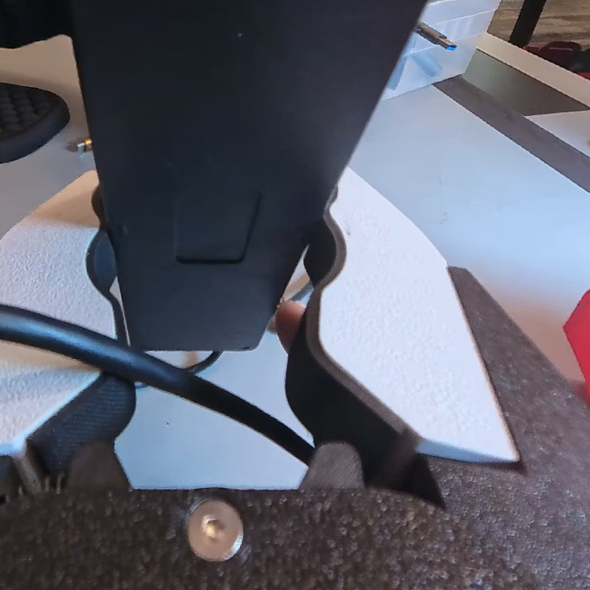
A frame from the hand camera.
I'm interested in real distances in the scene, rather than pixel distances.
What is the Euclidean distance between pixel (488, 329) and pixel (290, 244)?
4.2 cm
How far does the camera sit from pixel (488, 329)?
8.7 cm
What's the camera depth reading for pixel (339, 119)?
7.5 cm
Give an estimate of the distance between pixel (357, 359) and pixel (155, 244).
5.0 cm
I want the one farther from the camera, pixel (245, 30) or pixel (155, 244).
Pixel (155, 244)
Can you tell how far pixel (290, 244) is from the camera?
10.7 cm
